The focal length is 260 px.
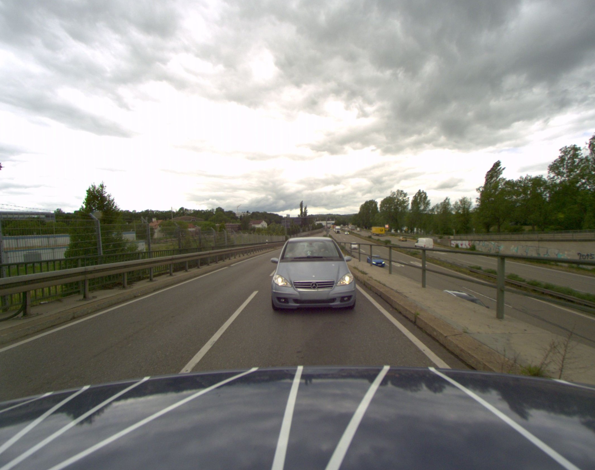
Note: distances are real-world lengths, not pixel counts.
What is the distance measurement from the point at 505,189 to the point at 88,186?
210 ft

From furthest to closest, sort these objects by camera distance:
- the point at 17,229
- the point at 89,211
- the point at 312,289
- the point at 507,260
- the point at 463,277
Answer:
the point at 507,260, the point at 463,277, the point at 89,211, the point at 17,229, the point at 312,289

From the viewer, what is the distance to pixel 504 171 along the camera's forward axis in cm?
6591

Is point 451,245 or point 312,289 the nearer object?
point 312,289

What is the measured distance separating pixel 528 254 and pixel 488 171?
38.4 m

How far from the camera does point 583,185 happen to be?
48202 millimetres

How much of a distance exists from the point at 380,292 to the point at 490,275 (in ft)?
90.3

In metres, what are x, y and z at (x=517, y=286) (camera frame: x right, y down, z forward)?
(20.39, 4.84, 23.46)

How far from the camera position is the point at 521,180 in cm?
4896

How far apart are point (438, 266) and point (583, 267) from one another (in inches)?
639

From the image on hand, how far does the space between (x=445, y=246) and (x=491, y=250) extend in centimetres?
1341

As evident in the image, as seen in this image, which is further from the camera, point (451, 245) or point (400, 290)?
point (451, 245)

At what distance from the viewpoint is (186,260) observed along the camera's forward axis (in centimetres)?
1147

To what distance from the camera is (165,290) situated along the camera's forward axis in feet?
28.3

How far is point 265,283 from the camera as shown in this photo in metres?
9.45

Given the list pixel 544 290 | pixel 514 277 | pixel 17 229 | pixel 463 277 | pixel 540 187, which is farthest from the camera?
pixel 540 187

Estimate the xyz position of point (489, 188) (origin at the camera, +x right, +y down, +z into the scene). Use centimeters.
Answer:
(5099, -1225, 6787)

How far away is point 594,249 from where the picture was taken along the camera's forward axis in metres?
30.0

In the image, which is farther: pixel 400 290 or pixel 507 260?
pixel 507 260

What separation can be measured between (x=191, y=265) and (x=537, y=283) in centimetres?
2731

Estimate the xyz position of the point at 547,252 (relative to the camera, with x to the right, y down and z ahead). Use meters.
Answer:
(35.64, 2.56, 36.16)

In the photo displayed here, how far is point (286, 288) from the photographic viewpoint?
16.6ft

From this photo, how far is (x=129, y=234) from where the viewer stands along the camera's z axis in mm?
9204
